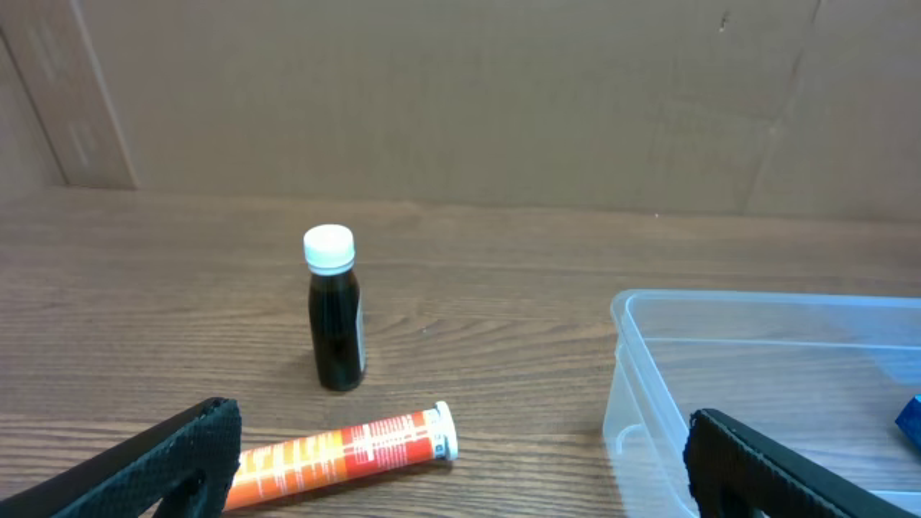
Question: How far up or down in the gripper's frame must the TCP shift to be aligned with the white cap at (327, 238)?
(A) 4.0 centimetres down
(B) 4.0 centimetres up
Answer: A

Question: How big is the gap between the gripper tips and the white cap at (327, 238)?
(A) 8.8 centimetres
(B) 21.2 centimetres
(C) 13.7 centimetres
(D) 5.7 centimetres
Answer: B

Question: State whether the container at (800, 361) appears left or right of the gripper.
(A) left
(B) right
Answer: B

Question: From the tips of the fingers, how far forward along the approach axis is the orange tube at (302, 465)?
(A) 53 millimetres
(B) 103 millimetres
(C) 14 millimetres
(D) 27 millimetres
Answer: B

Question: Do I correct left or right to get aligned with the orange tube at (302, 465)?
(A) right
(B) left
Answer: B

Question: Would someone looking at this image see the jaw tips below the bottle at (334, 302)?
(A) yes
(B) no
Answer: A

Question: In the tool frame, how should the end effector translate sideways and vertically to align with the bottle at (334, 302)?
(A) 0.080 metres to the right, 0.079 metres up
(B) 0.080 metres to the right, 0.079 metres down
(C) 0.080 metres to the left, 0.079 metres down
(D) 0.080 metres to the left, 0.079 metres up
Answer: C

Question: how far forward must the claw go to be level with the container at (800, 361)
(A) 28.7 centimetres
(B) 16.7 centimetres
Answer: B

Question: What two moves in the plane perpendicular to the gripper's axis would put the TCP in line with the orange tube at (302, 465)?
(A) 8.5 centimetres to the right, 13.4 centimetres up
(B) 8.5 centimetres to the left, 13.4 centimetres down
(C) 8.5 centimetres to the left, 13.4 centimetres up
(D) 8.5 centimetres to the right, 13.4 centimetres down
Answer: B

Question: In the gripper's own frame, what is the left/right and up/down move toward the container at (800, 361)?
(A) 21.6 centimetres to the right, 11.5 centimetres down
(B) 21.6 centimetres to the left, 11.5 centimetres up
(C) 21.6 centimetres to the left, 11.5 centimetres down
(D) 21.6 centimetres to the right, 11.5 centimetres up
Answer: A

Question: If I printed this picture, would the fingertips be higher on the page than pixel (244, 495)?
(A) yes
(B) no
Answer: A

